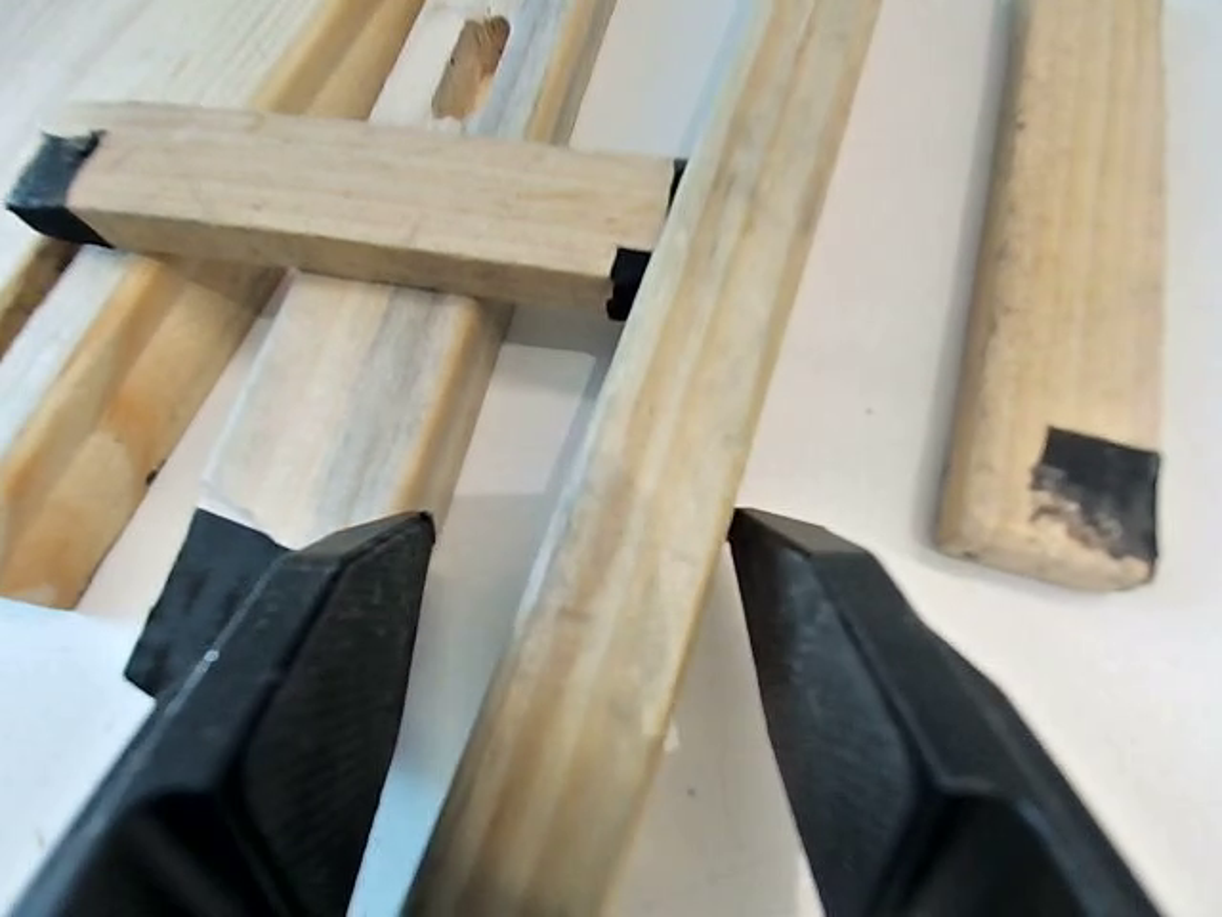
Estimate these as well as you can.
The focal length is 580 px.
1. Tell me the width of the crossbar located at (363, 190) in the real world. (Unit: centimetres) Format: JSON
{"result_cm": 3.0}
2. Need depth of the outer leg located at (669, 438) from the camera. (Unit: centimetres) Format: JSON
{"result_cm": 8.6}
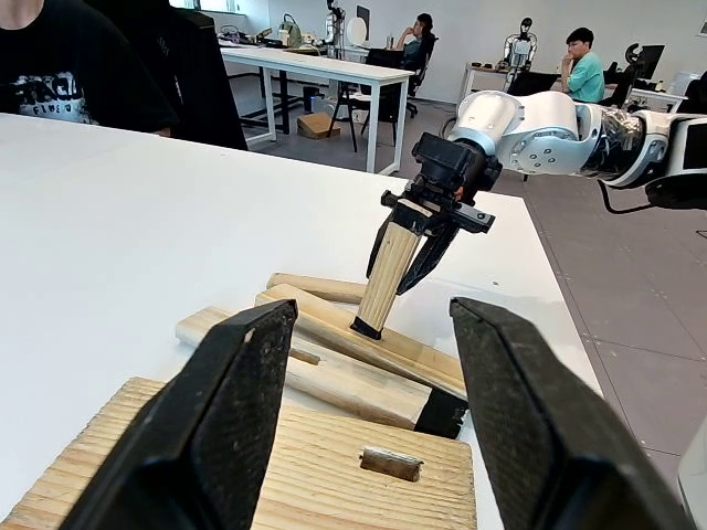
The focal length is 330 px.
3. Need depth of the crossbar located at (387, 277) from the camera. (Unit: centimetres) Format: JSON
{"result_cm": 26.4}
